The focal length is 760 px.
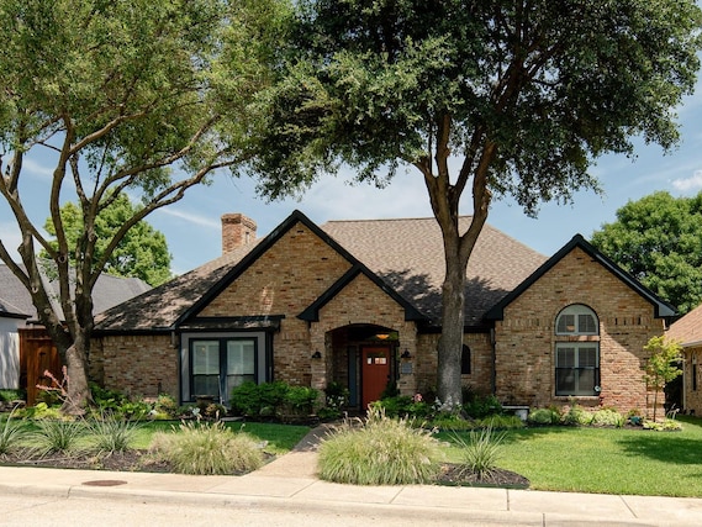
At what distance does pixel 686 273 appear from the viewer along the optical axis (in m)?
37.9

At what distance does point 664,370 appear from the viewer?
19.2m

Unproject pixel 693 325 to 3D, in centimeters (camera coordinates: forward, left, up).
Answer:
(2661, -1213, -218)

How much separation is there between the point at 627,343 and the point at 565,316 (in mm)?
1764

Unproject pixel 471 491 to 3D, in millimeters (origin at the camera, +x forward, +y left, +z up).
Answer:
(11021, -1763, -3328)

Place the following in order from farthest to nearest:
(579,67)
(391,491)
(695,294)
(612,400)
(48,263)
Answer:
(695,294)
(48,263)
(612,400)
(579,67)
(391,491)

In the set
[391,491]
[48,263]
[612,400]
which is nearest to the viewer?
[391,491]

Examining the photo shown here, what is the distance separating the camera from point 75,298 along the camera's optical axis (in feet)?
73.6

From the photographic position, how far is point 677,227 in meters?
39.2

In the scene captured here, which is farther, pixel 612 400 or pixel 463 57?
pixel 612 400

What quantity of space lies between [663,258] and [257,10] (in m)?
27.1

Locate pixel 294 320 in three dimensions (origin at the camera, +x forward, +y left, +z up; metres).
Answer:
(22.39, 1.67, -1.68)

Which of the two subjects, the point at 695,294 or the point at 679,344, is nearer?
the point at 679,344

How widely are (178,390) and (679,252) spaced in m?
28.0

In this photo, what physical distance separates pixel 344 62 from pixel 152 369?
12086 mm

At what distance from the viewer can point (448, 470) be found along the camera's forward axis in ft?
40.3

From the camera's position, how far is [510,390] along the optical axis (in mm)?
20856

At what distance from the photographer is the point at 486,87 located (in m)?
19.1

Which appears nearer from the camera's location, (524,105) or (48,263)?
(524,105)

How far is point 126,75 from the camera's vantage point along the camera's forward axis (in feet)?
58.7

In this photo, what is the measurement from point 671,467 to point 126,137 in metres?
16.6

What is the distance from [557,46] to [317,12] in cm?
575

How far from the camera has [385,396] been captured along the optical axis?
2147cm
